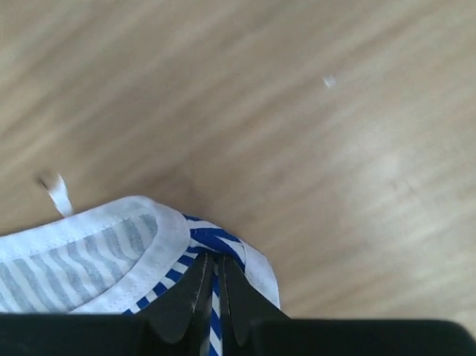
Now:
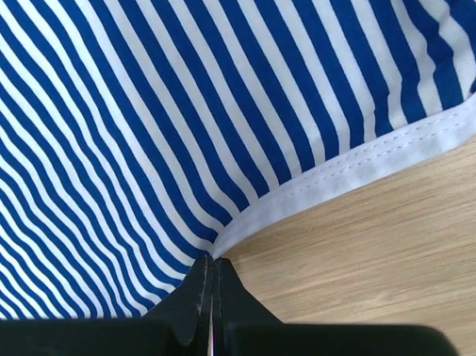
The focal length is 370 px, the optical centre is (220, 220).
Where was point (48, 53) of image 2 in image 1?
out of view
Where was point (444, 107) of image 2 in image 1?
out of view
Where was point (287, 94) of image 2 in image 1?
out of view
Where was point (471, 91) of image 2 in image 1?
out of view
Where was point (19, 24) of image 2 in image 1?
out of view
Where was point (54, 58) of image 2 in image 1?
out of view
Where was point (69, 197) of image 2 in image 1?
out of view
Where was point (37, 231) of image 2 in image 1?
out of view
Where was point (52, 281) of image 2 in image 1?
out of view
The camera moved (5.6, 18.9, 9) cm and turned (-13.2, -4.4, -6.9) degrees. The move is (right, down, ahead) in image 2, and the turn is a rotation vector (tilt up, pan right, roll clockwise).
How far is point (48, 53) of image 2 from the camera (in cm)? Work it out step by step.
Match in image 1: out of view, so can't triangulate
Depth ≈ 13.3 cm
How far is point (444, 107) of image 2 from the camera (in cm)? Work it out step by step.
Match in image 1: out of view, so can't triangulate
Depth ≈ 10.6 cm
